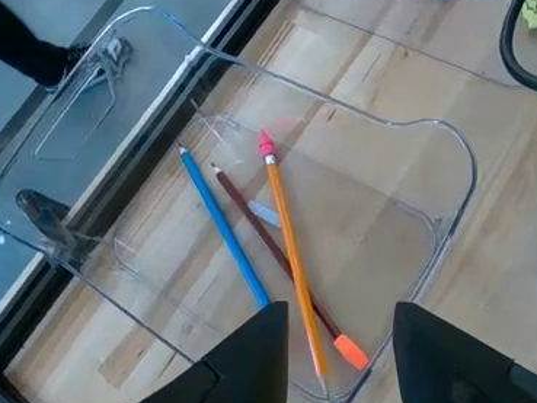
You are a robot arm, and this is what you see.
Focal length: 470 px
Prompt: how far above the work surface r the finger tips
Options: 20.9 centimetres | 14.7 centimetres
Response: 20.9 centimetres

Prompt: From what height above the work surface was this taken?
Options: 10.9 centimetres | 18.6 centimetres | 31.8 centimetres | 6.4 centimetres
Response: 31.8 centimetres

